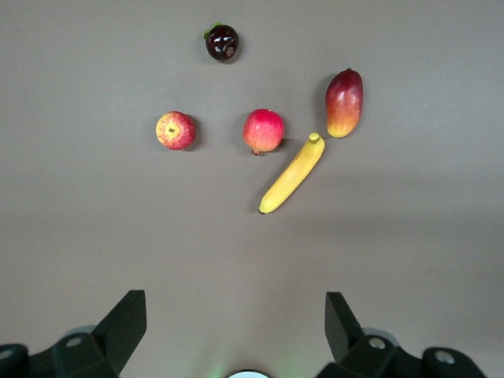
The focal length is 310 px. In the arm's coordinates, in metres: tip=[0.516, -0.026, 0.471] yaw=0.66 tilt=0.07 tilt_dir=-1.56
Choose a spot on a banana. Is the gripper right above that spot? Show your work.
Banana: at (307, 157)
Going straight down, the gripper lands at: (259, 189)
Offset right in the picture ≈ 0.091 m
Offset up in the picture ≈ 0.066 m
Picture right, in the arm's axes = (cos(yaw), sin(yaw)) = (cos(0.66), sin(0.66)) = (0.790, 0.613)
Picture up, in the arm's axes = (-sin(yaw), cos(yaw)) = (-0.613, 0.790)
Move = offset right * picture right + offset up * picture up = 0.091 * (0.790, 0.613) + 0.066 * (-0.613, 0.790) = (0.031, 0.108) m
Goal = tip + move = (0.516, -0.026) + (0.031, 0.108) = (0.547, 0.082) m
Distance to move = sqrt(0.031^2 + 0.108^2) = 0.112 m
Lined up (within 0.02 m)? 0.112 >= 0.02, so no
